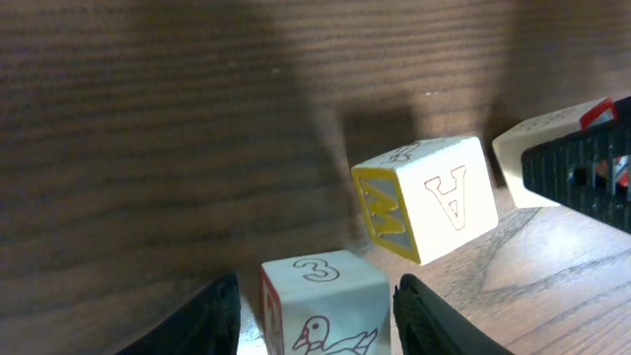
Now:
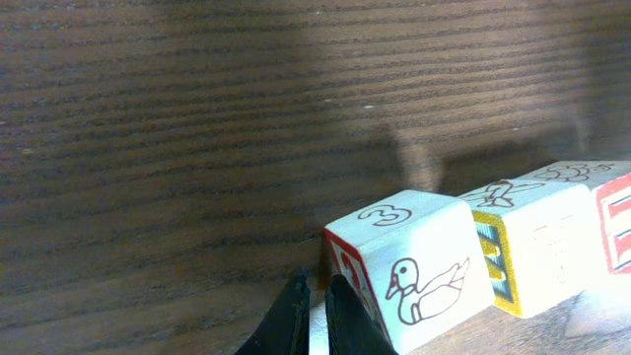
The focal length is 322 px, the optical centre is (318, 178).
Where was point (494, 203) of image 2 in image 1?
[395, 159]
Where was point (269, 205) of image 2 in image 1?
[174, 169]
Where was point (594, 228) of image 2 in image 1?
[484, 179]
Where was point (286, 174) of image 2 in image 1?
[190, 138]
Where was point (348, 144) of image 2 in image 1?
[255, 108]
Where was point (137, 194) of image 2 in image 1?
[25, 160]
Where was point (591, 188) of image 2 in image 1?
[480, 142]
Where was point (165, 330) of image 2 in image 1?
[65, 299]
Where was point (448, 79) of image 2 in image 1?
[357, 44]
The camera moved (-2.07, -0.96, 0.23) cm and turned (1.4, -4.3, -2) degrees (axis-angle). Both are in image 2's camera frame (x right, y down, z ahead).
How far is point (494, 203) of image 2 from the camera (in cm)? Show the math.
In image 1: (395, 159)
Lens distortion: small
Corrected for the turn = (395, 159) rotated by (-1.4, 4.3, 2) degrees = (421, 170)
Disparity in x = 421 - 494 = -73 px
Pixels from centre = 421 - 318 = 103 px
Depth = (focal length × move right - pixels from centre × move ahead) / disparity = (322 × (-2.07) - 103 × 0.23) / (-73) = (-666.54 - 23.69) / (-73) = -690.23 / (-73) = 9.5 cm
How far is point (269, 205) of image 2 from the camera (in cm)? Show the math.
In image 1: (174, 169)
Lens distortion: small
Corrected for the turn = (174, 169) rotated by (-1.4, 4.3, 2) degrees = (202, 173)
Disparity in x = 202 - 269 = -67 px
Pixels from centre = 202 - 318 = -116 px
Depth = (focal length × move right - pixels from centre × move ahead) / disparity = (322 × (-2.07) - (-116) × 0.23) / (-67) = (-666.54 - (-26.68)) / (-67) = -639.86 / (-67) = 9.6 cm
